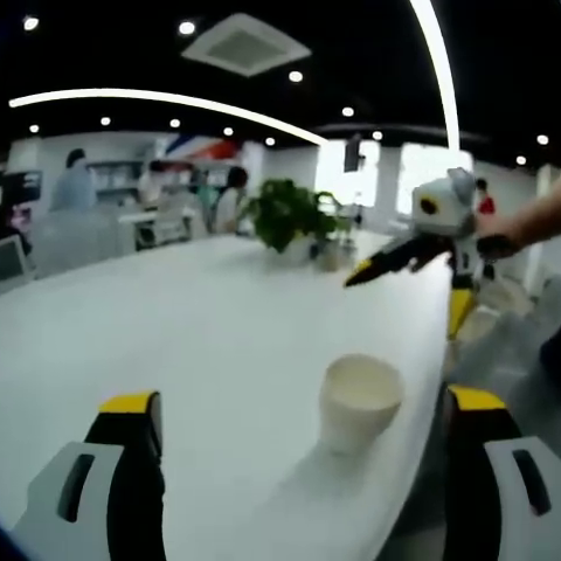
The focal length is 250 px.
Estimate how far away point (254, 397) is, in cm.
30.6
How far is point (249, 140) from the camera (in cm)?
553.8
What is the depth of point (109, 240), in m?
0.862
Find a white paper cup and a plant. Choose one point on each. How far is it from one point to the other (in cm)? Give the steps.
White paper cup: at (361, 386), depth ≈ 19.7 cm
Plant: at (284, 213), depth ≈ 74.0 cm
Gap in the image plane ≈ 32.6 cm
Depth gap = 74.0 - 19.7 = 54.3 cm
Total distance = √(gap in the image plane² + depth gap²) = √(32.6² + 54.3²) = 63.3 cm
